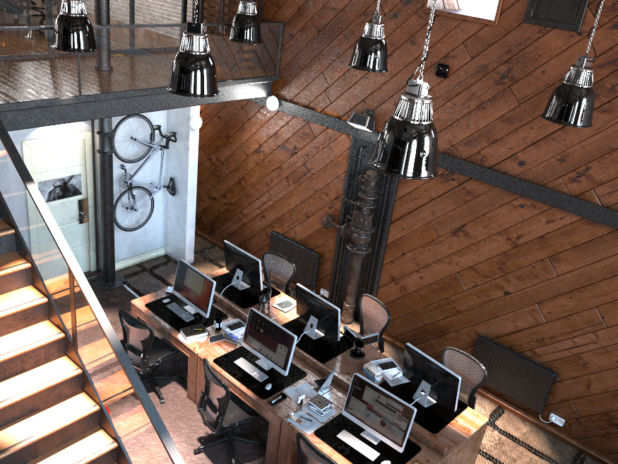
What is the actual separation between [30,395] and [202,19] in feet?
21.0

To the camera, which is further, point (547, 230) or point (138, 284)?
point (138, 284)

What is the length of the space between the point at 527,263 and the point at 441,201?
1.30 meters

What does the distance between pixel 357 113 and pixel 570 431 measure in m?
4.70

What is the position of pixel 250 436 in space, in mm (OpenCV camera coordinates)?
(-657, 2283, 6974)

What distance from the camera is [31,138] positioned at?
8270mm

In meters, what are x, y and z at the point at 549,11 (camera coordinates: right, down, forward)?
(2.47, -2.26, 6.49)

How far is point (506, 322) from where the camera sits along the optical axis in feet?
25.3

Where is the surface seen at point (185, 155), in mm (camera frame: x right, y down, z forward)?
(-1887, -1158, 9559)

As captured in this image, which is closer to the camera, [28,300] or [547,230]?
[28,300]

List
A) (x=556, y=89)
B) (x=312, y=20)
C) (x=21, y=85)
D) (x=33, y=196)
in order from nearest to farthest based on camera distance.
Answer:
(x=33, y=196)
(x=556, y=89)
(x=21, y=85)
(x=312, y=20)

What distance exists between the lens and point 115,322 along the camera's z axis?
8625 mm

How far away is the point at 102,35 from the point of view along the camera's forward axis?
687cm

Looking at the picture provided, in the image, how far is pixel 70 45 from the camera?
6202mm

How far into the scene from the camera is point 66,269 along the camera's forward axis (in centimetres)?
504

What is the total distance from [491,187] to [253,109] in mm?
4033

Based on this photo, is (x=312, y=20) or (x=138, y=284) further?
(x=138, y=284)

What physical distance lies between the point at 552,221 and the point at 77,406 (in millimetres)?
5232

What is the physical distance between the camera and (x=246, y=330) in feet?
23.1

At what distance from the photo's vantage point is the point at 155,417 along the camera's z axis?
15.3 ft

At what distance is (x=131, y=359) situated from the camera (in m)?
7.18

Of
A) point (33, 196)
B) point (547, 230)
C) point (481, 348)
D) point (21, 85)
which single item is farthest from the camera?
point (481, 348)

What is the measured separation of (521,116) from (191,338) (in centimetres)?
448
